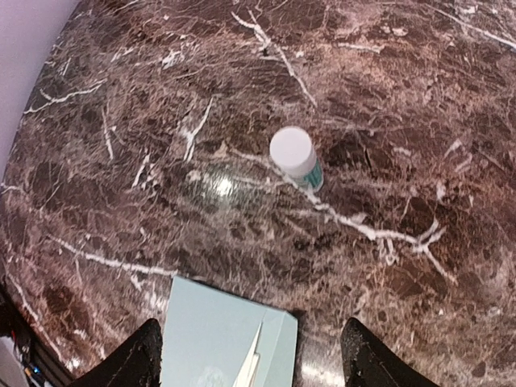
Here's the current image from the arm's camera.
Q: Depth estimate for the small white cap, please. [centimetres]
A: Approximately 14.5cm.
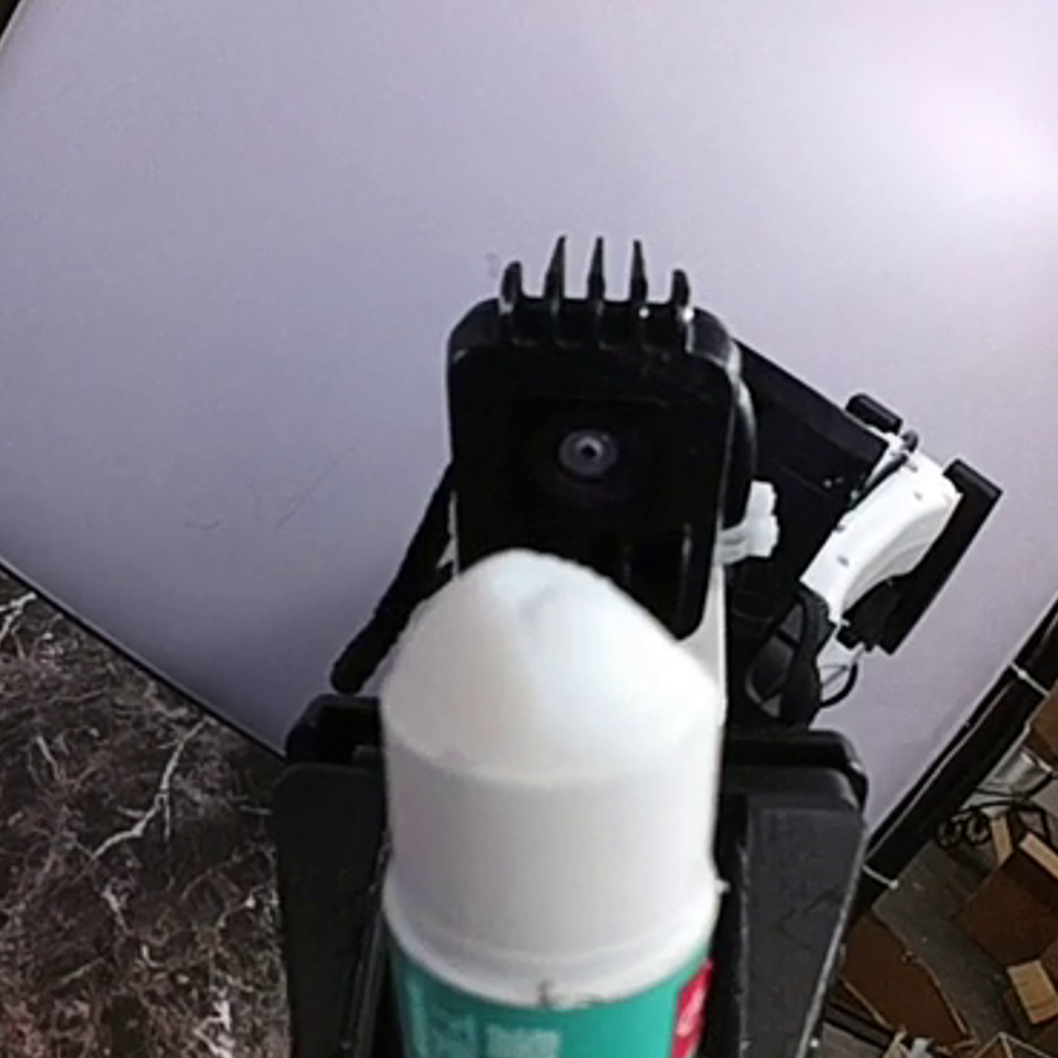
Q: Depth estimate for the small white cap, please. [centimetres]
A: Approximately 5.5cm.
